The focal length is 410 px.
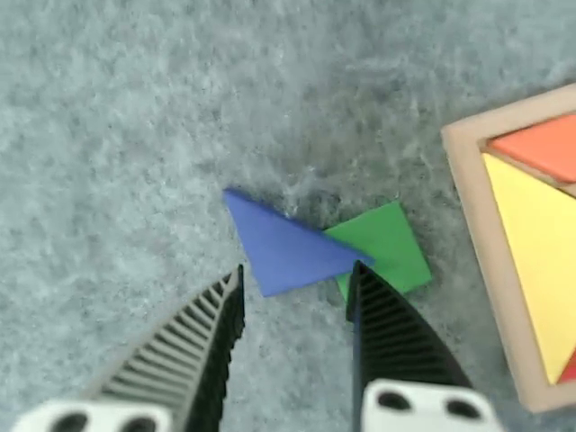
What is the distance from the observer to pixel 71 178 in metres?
0.18

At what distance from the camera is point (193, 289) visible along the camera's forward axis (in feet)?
0.60

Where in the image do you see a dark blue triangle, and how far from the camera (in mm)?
[283, 246], 163 mm

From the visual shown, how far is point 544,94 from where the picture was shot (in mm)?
161

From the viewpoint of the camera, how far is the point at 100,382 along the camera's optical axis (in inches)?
3.14

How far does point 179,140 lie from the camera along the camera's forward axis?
0.588ft

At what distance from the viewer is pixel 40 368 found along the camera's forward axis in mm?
189

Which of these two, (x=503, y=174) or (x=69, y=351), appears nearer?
(x=503, y=174)

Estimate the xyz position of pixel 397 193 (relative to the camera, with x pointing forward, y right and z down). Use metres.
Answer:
(0.174, 0.047, -0.010)

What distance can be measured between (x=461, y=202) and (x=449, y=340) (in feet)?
0.19

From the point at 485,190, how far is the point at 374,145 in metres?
0.05

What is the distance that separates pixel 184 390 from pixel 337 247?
0.09m

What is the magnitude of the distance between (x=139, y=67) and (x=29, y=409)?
16.6 centimetres

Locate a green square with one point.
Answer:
(389, 249)

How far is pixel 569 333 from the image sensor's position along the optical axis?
0.535 feet

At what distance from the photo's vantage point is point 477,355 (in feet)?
0.57

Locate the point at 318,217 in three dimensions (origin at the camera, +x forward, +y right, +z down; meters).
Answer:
(0.176, 0.014, 0.000)
